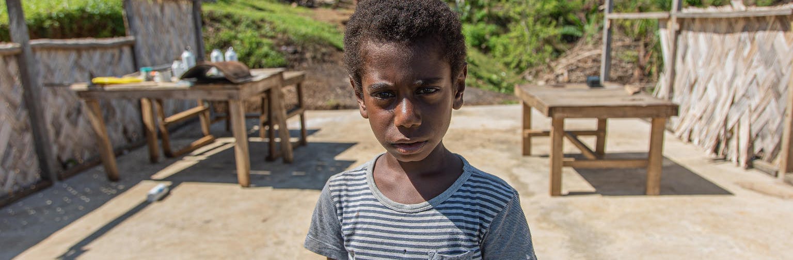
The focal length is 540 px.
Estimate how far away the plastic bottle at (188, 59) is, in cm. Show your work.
Edges: (185, 47), (194, 66)
Real size ~ 20.7 cm
Size in the image = sqrt((194 - 185)**2 + (66 - 47)**2) = 21 px
Distance = focal length * real size / size in the image = 540 * 20.7 / 21 = 532.3 cm
